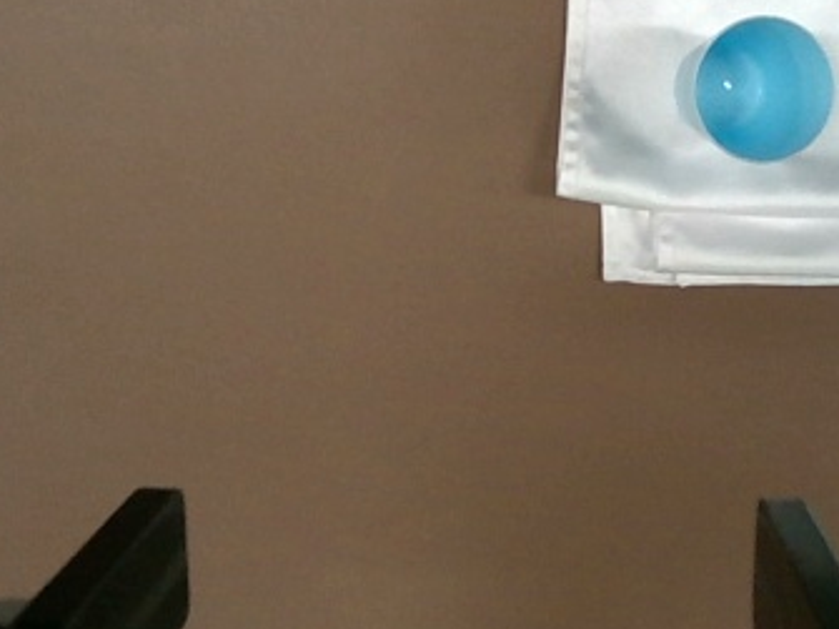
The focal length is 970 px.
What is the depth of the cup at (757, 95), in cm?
50.9
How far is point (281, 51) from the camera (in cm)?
57.3
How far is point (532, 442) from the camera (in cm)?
60.5
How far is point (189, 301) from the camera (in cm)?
58.8
